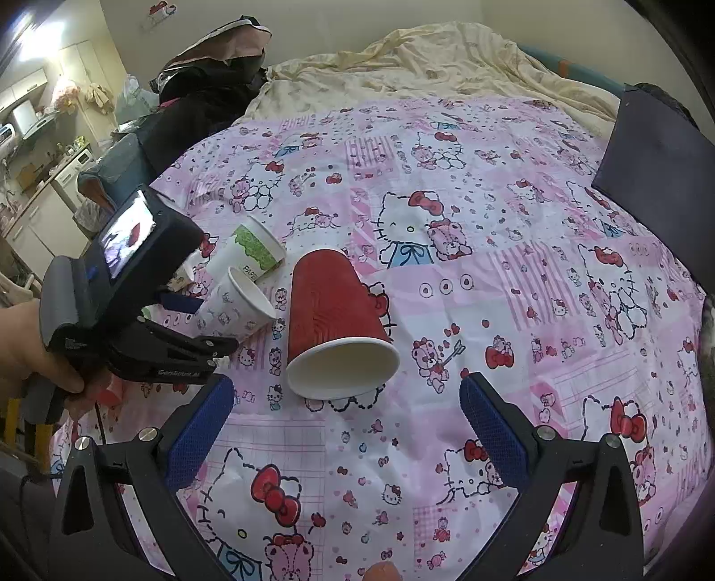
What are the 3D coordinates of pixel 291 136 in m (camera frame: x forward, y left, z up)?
(0.571, 0.131, 0.387)

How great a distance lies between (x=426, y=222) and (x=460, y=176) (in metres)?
0.121

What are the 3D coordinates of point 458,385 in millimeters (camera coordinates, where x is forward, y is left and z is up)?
(217, -98, -77)

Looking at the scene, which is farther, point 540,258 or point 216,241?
point 216,241

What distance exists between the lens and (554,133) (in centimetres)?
41.7

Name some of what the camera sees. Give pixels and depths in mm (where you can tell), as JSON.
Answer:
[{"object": "cream blanket", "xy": [425, 58]}, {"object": "pink Hello Kitty bedsheet", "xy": [514, 277], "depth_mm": 250}]

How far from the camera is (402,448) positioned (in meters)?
0.198

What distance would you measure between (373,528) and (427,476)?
60 millimetres

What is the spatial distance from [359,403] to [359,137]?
478mm

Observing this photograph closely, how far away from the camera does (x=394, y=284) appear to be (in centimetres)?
28.9

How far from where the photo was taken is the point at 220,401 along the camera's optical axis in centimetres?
9.6

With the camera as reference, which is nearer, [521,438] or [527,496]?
[527,496]

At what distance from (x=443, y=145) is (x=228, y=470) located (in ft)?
1.841

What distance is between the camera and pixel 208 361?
18.7 centimetres

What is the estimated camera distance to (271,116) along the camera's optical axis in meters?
0.715

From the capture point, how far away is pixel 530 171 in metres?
0.345

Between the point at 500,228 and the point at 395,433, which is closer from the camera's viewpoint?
the point at 395,433

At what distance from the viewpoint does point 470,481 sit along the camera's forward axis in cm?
16.6
